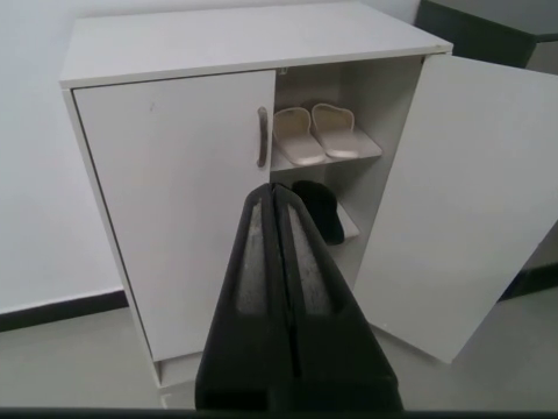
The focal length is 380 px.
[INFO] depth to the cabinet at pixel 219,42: 47.9 cm
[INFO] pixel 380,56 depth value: 48.1 cm
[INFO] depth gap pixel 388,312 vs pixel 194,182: 31.5 cm
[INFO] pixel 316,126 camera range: 70.2 cm
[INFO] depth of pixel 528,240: 59.2 cm
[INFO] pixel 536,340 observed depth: 108.2 cm
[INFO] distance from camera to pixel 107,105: 39.9 cm
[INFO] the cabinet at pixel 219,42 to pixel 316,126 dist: 27.2 cm
